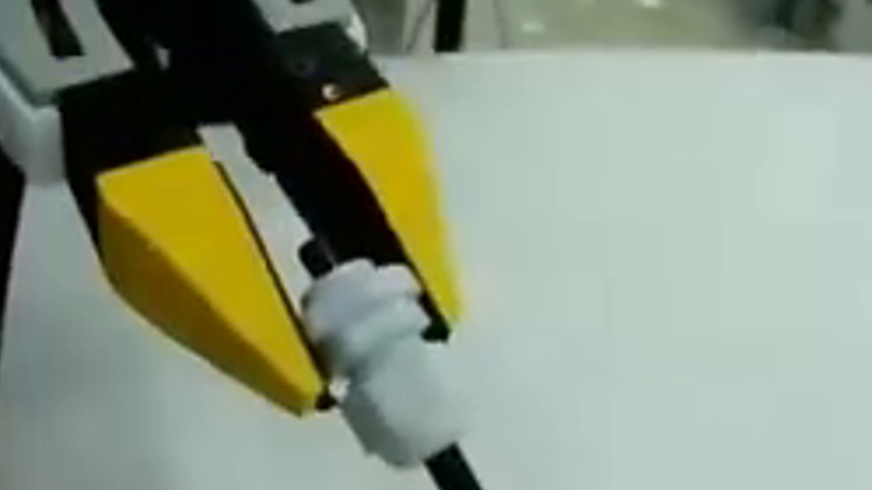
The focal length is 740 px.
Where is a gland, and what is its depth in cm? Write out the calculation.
Location: (376, 351)
Edge pixels: (344, 267), (426, 464)
Size in the image = √((426 - 344)² + (464 - 267)²) = 213 px
True size ≈ 3.4 cm
Distance from the camera = focal length · true size / size in the image = 740 · 3.4 / 213 = 11.8 cm
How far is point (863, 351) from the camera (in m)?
0.378
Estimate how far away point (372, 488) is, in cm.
27.5
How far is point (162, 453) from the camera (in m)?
0.271
